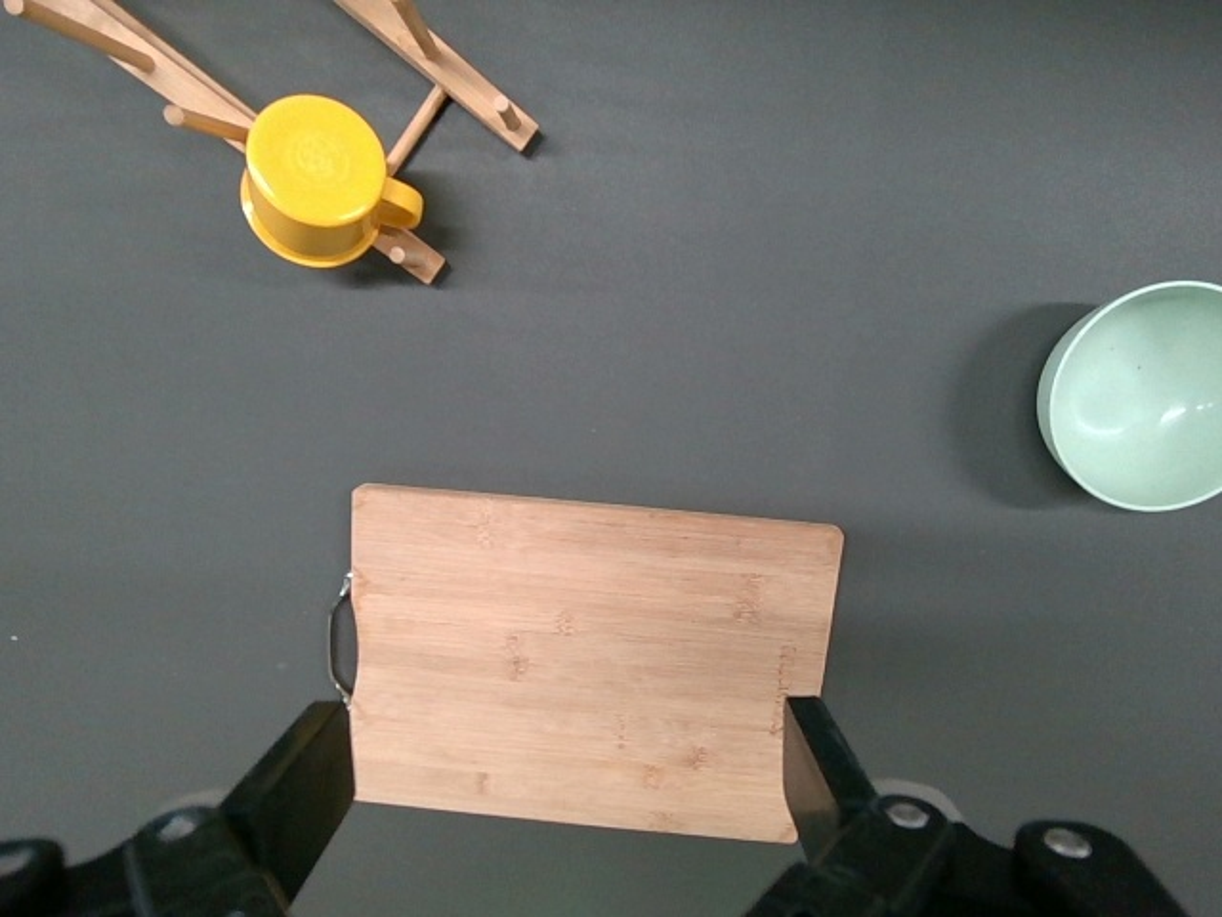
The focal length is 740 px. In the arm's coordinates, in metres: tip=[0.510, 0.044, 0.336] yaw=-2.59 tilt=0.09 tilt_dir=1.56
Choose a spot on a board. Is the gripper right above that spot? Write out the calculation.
Board: pixel (594, 660)
Spot straight below the gripper: (625, 475)
Offset right in the image ≈ -0.024 m
Offset up in the image ≈ -0.129 m
Image right, in the arm's axes = (cos(yaw), sin(yaw)) = (cos(-2.59), sin(-2.59)) = (-0.852, -0.524)
Image up, in the arm's axes = (-sin(yaw), cos(yaw)) = (0.524, -0.852)
Move = offset right · image right + offset up · image up = -0.024 · (-0.852, -0.524) + (-0.129) · (0.524, -0.852) = (-0.047, 0.122) m
New position = tip + move = (0.510, 0.044) + (-0.047, 0.122) = (0.463, 0.166) m
Length of the move = √((-0.047)² + 0.122²) = 0.131 m
Lined up (within 0.02 m)? 0.131 ≥ 0.02, so no
